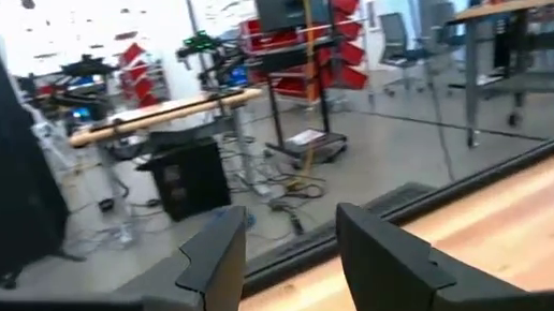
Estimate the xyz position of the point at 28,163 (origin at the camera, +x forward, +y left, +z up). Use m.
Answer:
(2.215, 1.658, -0.053)

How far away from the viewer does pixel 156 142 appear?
7.990 feet

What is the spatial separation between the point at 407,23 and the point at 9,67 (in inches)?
179.69

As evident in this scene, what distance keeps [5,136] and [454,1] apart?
473.1 cm

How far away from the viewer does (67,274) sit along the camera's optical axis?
6.725 ft

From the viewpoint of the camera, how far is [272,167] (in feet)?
10.073

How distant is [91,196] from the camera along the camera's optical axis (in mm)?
3227

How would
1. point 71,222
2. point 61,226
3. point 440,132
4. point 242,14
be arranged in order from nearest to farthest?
point 61,226 → point 71,222 → point 440,132 → point 242,14

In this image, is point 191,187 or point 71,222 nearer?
point 191,187

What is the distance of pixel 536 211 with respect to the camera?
18.03 inches

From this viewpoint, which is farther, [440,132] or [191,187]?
[440,132]

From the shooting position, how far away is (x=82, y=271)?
2.046 meters

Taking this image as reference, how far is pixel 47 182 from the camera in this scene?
262.8 cm

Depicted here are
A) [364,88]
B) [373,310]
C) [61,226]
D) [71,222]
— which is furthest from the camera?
[364,88]

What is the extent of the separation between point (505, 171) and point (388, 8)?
4883 millimetres

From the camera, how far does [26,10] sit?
3040mm

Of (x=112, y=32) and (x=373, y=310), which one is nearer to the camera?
(x=373, y=310)

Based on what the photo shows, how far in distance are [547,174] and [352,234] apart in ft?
1.970

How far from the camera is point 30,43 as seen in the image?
3100mm

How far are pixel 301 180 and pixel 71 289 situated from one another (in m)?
1.695

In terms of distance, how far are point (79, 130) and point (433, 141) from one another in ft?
9.062

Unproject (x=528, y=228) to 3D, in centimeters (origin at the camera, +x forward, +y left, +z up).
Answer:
(42.7, -30.1, -8.8)

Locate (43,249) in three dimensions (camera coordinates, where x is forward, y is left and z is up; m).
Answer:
(2.194, 1.548, -0.622)
